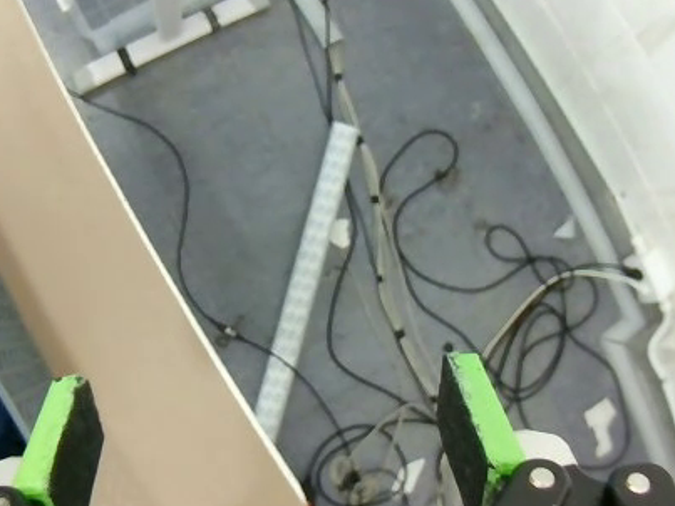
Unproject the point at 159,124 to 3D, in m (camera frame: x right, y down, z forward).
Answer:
(-0.407, -0.294, 1.341)

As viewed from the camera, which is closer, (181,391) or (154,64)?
(181,391)

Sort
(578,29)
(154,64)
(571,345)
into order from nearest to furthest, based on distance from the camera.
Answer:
1. (578,29)
2. (154,64)
3. (571,345)

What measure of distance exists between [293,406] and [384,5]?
1.001 m

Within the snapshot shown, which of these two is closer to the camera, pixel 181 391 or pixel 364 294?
pixel 181 391

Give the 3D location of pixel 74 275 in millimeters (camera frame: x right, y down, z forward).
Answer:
(-204, 19, 445)

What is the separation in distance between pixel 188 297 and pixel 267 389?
0.881 feet

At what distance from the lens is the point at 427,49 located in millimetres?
1469

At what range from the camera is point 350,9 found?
1.445 meters

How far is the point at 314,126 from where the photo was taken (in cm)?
140.3

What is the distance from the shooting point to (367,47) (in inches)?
56.76

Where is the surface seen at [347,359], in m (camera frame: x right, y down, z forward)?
(0.024, 0.241, 1.370)

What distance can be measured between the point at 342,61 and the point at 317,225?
1.344 feet

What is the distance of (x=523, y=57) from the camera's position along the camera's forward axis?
1446 millimetres

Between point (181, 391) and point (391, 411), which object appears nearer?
point (181, 391)

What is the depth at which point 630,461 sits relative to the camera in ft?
4.845

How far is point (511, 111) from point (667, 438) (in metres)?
0.982

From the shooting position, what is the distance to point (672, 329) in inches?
54.53

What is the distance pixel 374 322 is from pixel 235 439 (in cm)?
94.5

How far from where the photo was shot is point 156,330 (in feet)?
1.487

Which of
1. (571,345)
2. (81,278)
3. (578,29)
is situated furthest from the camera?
(571,345)

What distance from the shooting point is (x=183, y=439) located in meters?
0.450

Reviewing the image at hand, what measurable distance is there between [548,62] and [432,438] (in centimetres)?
94.3
